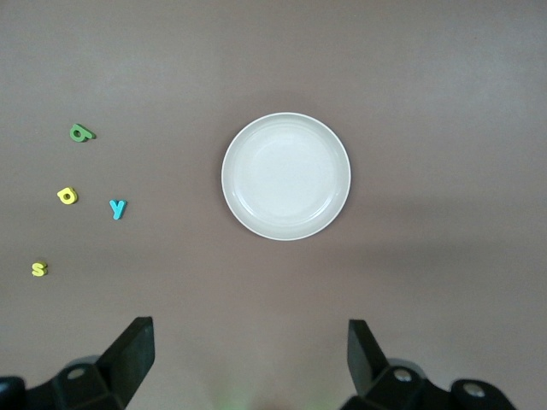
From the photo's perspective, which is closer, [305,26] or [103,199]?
[305,26]

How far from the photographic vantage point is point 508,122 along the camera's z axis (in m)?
0.510

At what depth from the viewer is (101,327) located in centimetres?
60.1

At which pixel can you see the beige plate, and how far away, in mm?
(287, 177), 528 mm

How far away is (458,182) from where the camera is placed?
1.745 feet

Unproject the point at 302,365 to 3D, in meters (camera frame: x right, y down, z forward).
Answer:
(0.051, 0.297, 0.615)

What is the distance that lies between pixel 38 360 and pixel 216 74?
24.31 inches

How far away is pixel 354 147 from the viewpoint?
52.0 centimetres

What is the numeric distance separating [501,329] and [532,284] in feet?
0.319

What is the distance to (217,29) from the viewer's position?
481mm

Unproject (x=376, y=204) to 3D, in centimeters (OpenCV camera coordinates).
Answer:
(16.5, -0.3, 54.2)

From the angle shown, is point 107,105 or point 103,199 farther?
point 103,199

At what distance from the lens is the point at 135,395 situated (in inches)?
25.06

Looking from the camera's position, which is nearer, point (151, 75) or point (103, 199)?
point (151, 75)

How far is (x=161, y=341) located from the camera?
1.990 ft

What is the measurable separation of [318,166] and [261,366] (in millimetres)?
385

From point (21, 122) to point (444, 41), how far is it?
0.657 m

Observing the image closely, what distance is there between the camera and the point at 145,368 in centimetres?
14.0
